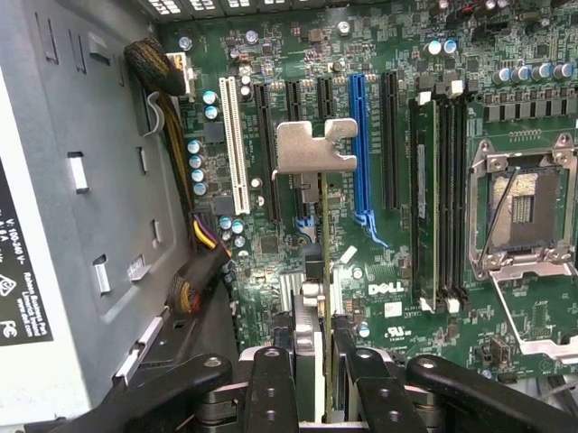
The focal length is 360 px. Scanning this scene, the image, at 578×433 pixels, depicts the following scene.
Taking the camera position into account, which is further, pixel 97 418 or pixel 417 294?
pixel 417 294

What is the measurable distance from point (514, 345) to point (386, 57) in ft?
0.792

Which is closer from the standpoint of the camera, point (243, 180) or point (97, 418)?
point (97, 418)

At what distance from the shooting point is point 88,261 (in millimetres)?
122

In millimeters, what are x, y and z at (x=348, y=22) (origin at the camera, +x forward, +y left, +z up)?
(223, -38, 126)

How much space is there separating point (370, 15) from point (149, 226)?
7.33 inches

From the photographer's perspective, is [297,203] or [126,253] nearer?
[126,253]

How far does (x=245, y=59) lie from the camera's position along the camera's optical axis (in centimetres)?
22.5

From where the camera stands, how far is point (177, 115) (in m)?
0.214

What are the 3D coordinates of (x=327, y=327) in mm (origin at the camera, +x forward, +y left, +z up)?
(137, -15, -41)

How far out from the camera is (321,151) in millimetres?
124

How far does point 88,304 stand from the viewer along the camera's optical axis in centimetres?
12.0

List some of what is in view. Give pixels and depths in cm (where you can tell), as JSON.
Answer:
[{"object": "gpu", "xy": [319, 179]}, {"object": "motherboard", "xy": [414, 54], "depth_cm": 22.9}]

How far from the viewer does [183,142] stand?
229 millimetres

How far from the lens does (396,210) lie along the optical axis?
0.251 m

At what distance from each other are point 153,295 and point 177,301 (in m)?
0.015

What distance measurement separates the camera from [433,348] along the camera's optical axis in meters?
0.278

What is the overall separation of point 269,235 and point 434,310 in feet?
0.421
